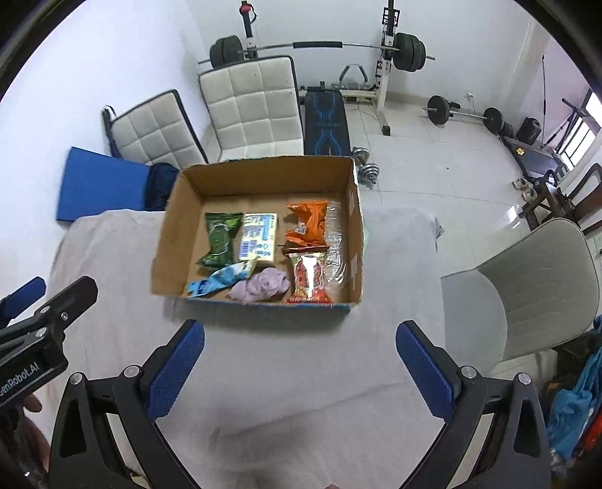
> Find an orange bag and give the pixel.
column 307, row 223
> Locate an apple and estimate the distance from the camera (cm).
not in view
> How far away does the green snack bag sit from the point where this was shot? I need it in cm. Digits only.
40.6
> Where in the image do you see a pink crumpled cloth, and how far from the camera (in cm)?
column 263, row 288, 35.8 centimetres
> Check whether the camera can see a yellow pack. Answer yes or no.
yes
